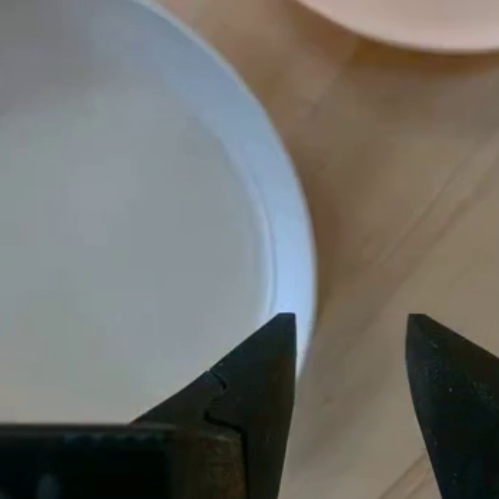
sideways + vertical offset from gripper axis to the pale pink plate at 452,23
right by 3.7 cm, up by 7.7 cm
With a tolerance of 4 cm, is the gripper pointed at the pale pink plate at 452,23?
nope
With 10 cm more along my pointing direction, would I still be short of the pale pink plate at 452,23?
nope
